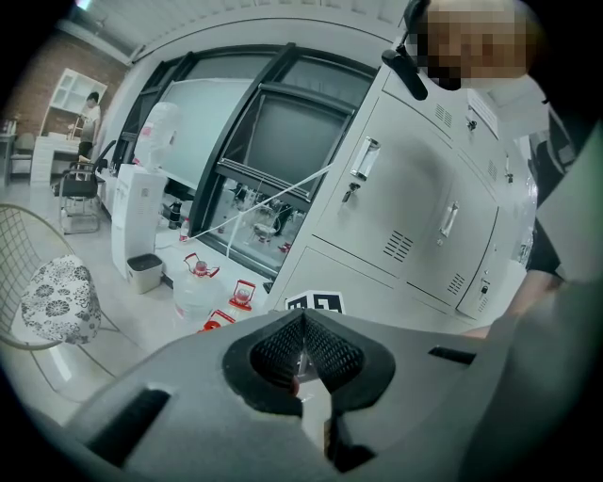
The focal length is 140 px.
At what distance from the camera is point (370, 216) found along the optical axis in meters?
0.314

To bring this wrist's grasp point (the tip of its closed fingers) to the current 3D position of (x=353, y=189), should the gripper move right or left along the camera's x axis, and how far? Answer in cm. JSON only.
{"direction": "right", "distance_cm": 11.2}

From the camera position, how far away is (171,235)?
1005mm

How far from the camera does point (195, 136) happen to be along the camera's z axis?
105.6cm

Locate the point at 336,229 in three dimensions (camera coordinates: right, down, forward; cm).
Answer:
(8.5, -2.1, 32.6)

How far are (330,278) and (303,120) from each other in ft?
4.203

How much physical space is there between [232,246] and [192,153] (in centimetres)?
102.3

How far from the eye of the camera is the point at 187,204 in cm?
121.0

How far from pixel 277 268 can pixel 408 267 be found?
1.114 m

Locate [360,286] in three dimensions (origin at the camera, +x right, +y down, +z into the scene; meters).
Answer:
(0.155, 0.126, 0.341)

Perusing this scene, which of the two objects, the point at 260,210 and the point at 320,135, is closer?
the point at 320,135

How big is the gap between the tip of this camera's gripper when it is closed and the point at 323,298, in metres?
0.122

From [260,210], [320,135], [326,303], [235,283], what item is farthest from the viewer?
[260,210]

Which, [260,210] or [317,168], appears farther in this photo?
[260,210]

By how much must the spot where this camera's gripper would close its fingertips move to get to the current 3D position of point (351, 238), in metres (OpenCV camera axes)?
(0.114, -0.052, 0.216)

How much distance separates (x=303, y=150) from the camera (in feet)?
3.439

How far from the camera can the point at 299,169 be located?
3.549ft

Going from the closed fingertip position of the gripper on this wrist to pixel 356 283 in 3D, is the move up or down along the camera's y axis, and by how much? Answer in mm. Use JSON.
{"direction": "down", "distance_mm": 64}

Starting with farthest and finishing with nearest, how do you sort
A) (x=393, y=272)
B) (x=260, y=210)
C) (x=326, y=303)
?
1. (x=260, y=210)
2. (x=393, y=272)
3. (x=326, y=303)

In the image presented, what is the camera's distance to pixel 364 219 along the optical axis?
0.317 meters

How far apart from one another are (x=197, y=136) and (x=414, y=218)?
1793 millimetres

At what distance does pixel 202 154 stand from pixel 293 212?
1.083 m

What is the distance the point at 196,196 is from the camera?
105.3 cm

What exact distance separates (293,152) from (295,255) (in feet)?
3.415

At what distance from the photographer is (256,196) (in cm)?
121.8

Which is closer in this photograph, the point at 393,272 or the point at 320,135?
the point at 393,272

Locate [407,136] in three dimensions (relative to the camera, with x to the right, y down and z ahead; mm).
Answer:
(277, -262, 270)
